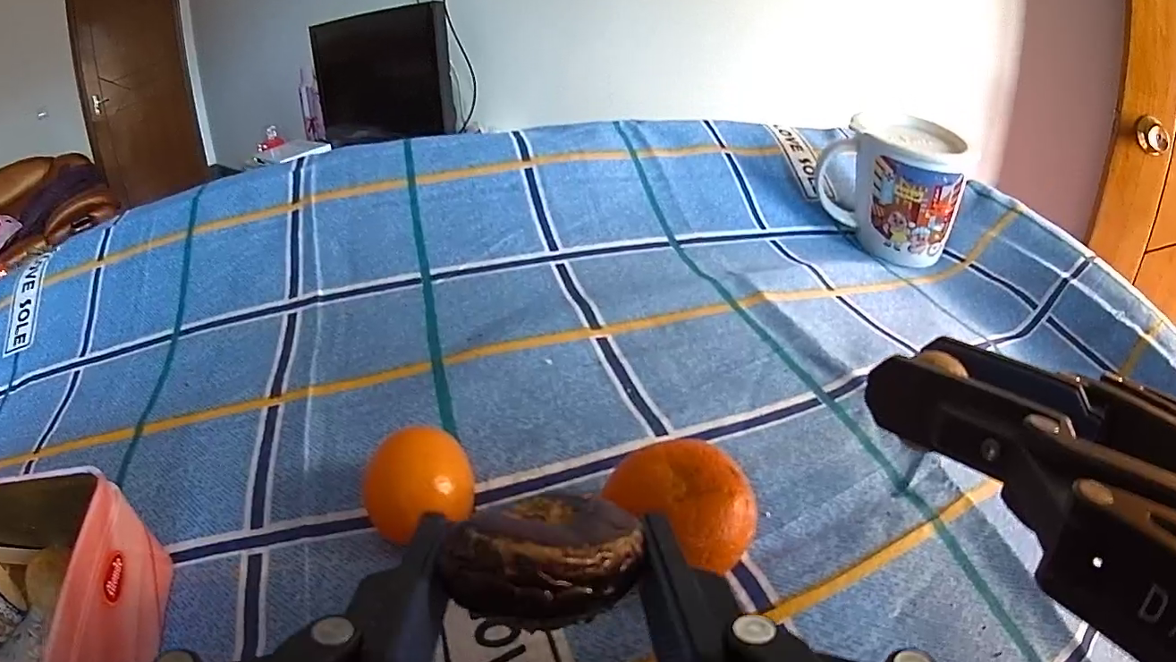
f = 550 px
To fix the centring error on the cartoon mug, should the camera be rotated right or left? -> Right
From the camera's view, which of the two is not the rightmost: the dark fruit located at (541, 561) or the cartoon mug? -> The dark fruit
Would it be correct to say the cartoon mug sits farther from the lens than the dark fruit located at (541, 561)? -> Yes
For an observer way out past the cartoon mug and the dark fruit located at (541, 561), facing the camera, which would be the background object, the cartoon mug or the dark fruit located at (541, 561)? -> The dark fruit
